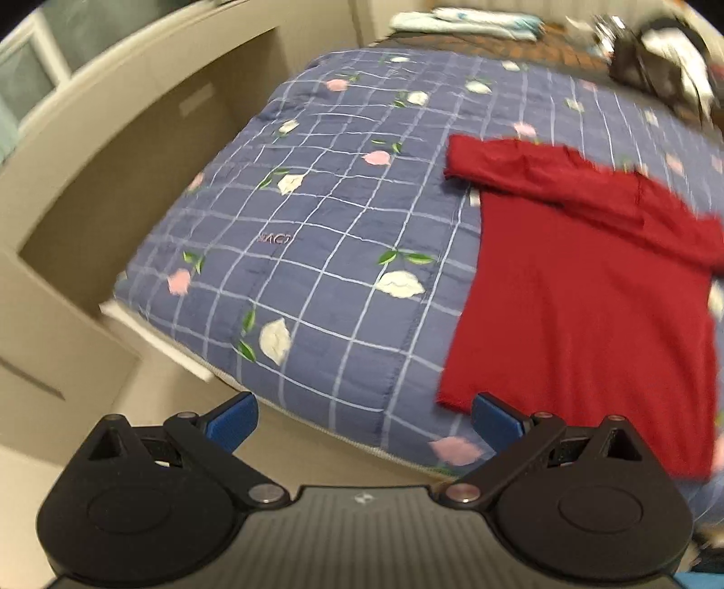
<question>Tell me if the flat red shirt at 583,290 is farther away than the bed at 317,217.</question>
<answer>nope</answer>
